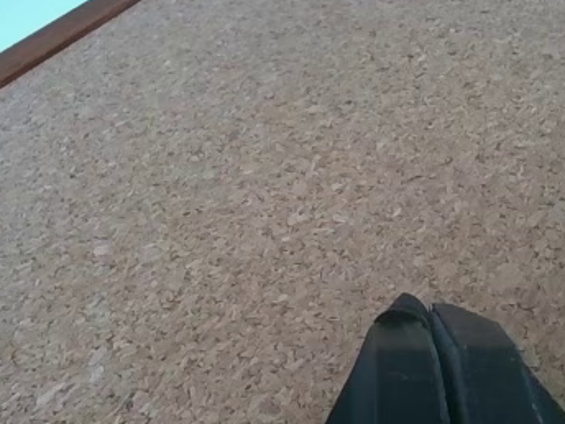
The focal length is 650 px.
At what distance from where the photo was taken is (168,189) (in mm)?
156

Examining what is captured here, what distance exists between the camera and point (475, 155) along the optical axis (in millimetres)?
136

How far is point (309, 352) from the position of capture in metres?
0.110

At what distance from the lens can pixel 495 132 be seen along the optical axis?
14.0 centimetres

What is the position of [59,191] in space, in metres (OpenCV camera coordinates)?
(-0.053, -0.005, 0.167)

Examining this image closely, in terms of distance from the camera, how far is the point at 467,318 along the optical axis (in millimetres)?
91

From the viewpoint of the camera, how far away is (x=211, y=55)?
0.201m

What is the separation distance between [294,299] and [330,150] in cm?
4.4

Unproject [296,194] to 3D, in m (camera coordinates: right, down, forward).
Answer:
(0.003, -0.004, 0.142)

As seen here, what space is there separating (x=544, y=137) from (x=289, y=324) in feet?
0.224

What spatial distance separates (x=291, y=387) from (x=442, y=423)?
43 millimetres

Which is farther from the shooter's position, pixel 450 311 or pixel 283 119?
pixel 283 119

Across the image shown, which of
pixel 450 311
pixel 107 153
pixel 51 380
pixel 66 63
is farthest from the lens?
pixel 66 63

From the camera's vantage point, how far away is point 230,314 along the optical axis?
0.122m

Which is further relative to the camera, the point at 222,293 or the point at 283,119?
the point at 283,119

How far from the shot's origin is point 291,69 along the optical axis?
18.2 cm

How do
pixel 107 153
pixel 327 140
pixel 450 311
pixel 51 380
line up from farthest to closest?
pixel 107 153 > pixel 327 140 > pixel 51 380 > pixel 450 311

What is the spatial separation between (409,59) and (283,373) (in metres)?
0.097

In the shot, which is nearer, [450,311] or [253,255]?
[450,311]

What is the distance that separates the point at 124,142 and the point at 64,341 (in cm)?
6.4

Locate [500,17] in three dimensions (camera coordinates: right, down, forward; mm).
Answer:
(60, -54, 175)

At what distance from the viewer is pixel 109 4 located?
0.246 m
